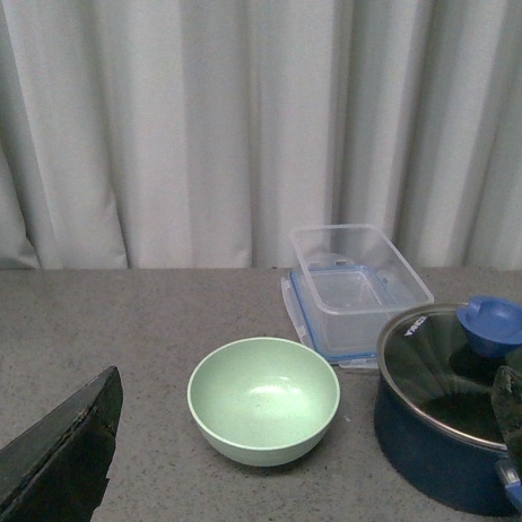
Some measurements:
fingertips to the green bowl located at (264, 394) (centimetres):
36.2
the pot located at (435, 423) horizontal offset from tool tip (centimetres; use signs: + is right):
+11.5
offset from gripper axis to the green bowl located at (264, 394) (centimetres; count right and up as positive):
-0.5, -25.7
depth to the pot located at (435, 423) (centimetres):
31.8
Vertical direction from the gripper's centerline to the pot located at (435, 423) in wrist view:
down
